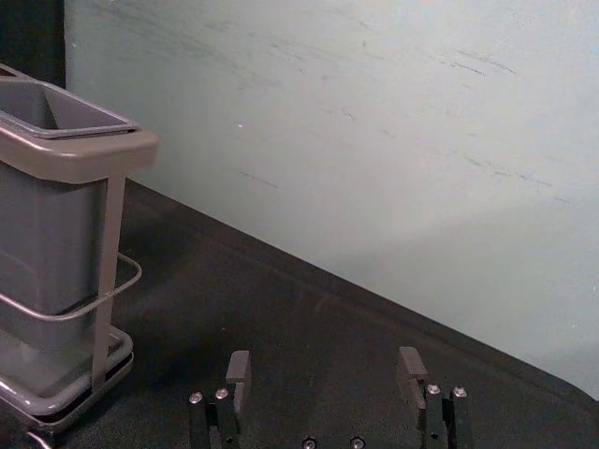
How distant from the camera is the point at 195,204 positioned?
0.83 meters

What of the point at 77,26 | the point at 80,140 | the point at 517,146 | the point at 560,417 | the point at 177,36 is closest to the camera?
the point at 80,140

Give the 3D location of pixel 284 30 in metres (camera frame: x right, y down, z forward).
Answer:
(-0.026, -0.341, 0.641)

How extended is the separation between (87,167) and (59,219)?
0.03 metres

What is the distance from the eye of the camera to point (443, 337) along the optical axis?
0.38 m

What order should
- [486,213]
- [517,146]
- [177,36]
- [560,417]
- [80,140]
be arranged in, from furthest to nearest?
1. [177,36]
2. [486,213]
3. [517,146]
4. [560,417]
5. [80,140]

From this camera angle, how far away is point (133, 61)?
29.53 inches

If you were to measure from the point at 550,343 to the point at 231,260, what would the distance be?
0.65m

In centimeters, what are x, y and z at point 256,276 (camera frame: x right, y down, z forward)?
(-4.3, 5.2, 37.7)

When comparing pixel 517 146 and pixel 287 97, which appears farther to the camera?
pixel 287 97

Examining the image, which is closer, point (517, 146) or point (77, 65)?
point (517, 146)

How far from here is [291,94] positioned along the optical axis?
677 mm

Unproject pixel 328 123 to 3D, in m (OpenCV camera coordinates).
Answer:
(0.055, -0.186, 0.676)

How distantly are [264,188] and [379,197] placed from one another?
23.4 centimetres

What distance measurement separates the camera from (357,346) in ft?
1.12

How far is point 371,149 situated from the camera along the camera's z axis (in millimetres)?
669

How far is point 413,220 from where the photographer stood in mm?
691

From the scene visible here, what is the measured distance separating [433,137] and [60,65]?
2.553 feet

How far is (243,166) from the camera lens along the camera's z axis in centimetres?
75.9

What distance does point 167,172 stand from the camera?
0.82 m

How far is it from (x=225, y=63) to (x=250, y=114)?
10.5 cm

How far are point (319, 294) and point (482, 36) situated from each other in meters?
0.48

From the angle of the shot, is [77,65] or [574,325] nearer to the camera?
[574,325]
